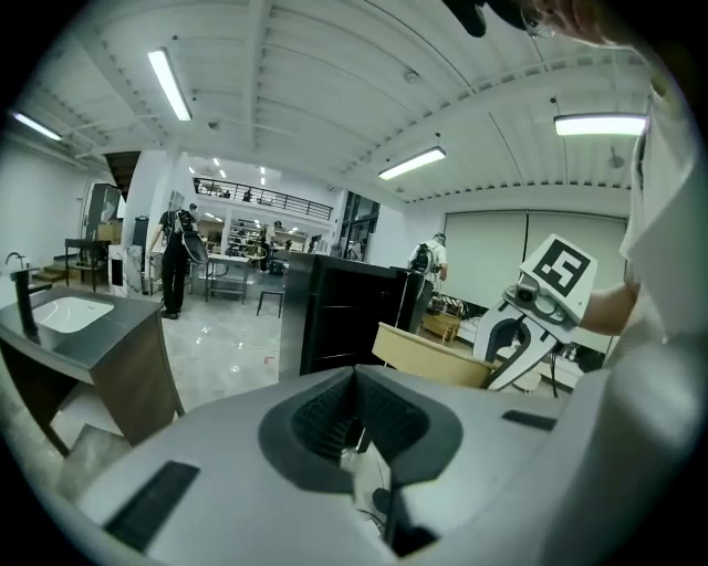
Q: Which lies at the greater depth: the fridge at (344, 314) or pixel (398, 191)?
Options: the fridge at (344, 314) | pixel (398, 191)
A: pixel (398, 191)
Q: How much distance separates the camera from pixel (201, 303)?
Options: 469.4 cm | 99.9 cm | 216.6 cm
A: 216.6 cm
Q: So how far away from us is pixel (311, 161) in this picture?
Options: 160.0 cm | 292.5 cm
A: 292.5 cm
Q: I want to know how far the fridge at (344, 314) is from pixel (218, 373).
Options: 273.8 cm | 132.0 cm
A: 132.0 cm
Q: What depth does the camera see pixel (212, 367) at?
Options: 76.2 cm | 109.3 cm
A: 109.3 cm
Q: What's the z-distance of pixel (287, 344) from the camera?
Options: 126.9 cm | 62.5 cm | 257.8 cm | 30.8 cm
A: 62.5 cm
